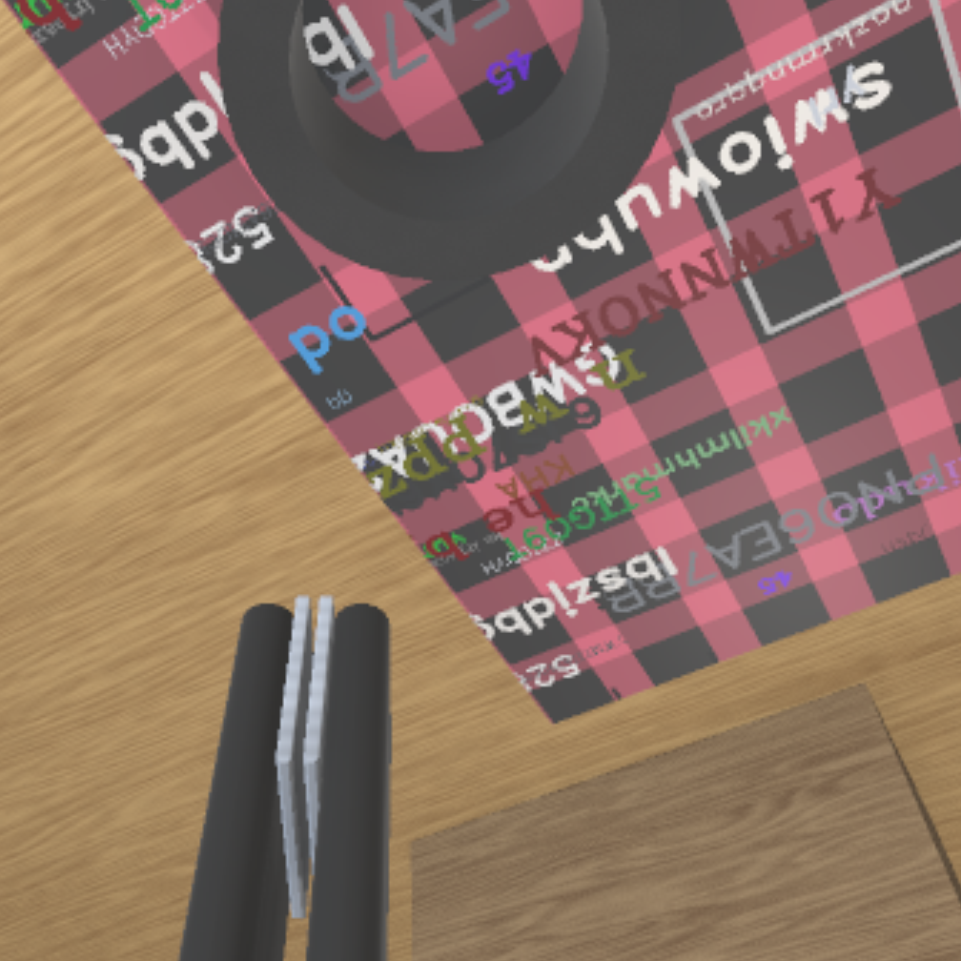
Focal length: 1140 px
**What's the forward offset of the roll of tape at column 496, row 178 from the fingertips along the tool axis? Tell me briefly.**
21.4 cm.

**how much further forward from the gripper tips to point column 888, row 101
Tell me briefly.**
24.2 cm ahead.

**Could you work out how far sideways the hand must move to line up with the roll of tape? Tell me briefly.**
Just about 3.3 cm to the right.

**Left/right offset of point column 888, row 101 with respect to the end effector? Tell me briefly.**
Maybe 14.5 cm to the right.

